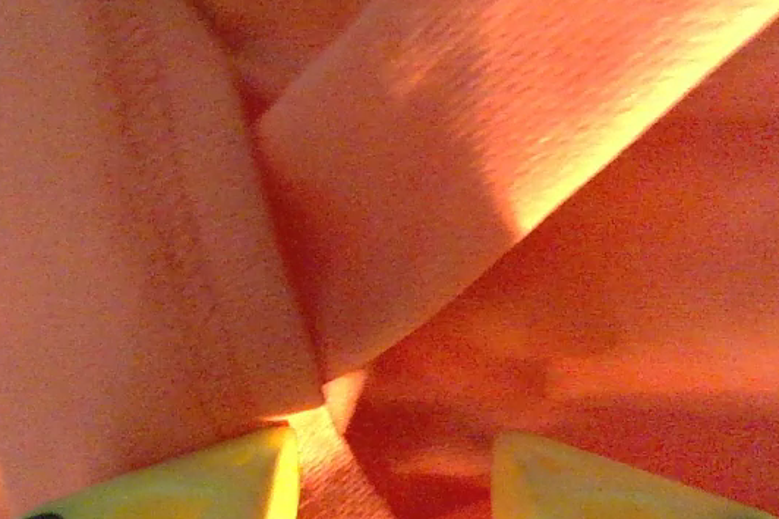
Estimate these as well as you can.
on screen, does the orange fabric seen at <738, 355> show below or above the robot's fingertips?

above

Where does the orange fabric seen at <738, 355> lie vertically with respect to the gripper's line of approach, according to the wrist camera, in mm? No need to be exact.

10 mm up

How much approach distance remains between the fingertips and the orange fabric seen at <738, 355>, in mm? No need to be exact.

approx. 15 mm

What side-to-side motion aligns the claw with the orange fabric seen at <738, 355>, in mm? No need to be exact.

62 mm right

